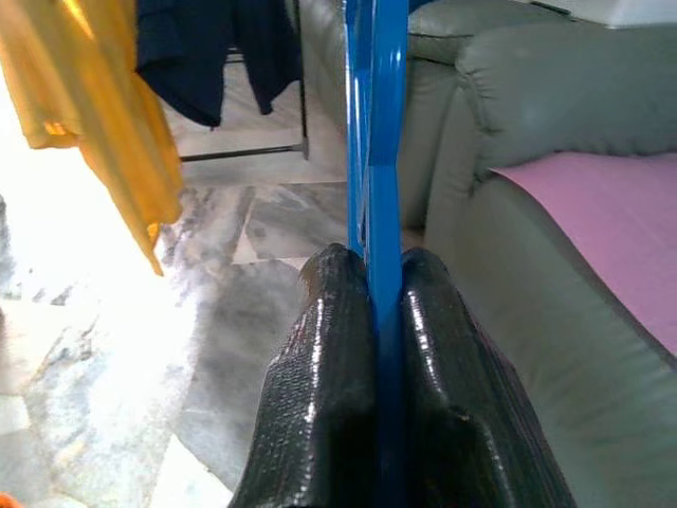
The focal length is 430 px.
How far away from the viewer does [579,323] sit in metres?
0.523

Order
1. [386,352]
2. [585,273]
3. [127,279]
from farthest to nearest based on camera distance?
1. [127,279]
2. [585,273]
3. [386,352]

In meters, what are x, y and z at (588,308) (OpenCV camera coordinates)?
(0.304, 0.072, 0.517)

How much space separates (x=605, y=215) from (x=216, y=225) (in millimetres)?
896

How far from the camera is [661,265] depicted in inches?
21.24

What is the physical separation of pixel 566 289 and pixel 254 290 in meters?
0.674

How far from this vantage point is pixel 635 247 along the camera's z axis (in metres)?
0.552

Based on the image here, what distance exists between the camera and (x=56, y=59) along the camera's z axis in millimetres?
673

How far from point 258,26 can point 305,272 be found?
845 mm

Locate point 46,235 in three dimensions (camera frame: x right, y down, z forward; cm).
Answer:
(-75.4, -3.5, 109.9)

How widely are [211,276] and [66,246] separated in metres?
0.392

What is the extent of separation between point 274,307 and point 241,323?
8.1cm

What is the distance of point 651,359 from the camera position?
1.526 feet

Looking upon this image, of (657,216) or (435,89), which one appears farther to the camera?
(435,89)

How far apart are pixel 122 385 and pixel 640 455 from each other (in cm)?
84.4

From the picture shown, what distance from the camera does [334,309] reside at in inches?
2.68

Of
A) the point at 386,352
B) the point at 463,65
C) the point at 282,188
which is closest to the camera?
the point at 386,352

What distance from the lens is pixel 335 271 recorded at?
0.078 meters

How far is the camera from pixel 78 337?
90.5cm

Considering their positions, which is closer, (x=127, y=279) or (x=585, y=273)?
(x=585, y=273)

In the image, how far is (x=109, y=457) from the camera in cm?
75.5

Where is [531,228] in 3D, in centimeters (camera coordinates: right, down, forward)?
(26.7, -2.9, 58.9)

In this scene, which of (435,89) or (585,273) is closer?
(585,273)
